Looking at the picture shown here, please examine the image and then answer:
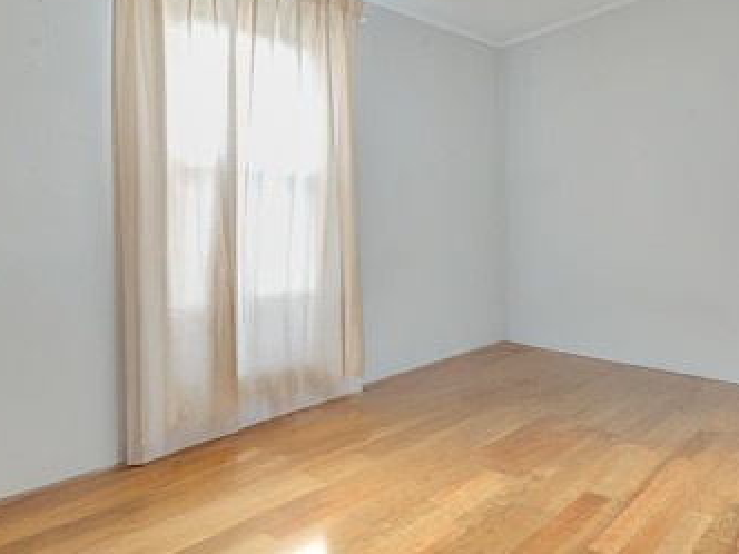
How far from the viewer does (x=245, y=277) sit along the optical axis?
2755 millimetres

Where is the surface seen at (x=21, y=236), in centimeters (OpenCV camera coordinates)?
(-123, -15, 225)

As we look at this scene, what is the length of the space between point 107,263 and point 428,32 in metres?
2.45

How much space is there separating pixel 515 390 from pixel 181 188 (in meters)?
2.04

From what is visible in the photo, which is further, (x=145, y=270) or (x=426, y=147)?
(x=426, y=147)

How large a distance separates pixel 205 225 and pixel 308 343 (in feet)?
2.70

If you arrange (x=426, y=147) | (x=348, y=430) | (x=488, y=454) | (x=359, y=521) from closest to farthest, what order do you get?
(x=359, y=521) → (x=488, y=454) → (x=348, y=430) → (x=426, y=147)

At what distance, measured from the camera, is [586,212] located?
3.50 meters

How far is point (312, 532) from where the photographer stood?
180cm

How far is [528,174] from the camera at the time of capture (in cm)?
388

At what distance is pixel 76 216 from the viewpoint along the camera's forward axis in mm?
2359

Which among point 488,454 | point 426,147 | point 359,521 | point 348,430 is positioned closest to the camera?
point 359,521

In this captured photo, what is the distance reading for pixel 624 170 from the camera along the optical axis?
324 cm

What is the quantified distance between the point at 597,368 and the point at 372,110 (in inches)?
87.4

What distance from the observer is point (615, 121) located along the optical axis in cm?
327

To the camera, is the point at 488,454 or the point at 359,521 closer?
the point at 359,521

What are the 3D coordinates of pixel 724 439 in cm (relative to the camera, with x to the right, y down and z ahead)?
(161, 73, 213)

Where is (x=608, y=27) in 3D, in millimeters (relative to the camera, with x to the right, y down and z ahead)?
(1622, -1670, 3251)

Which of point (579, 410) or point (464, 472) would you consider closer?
point (464, 472)

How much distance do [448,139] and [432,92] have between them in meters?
0.33

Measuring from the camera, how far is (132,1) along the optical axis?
2.35 meters

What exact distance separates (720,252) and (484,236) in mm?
1686

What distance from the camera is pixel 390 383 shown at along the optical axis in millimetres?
3382
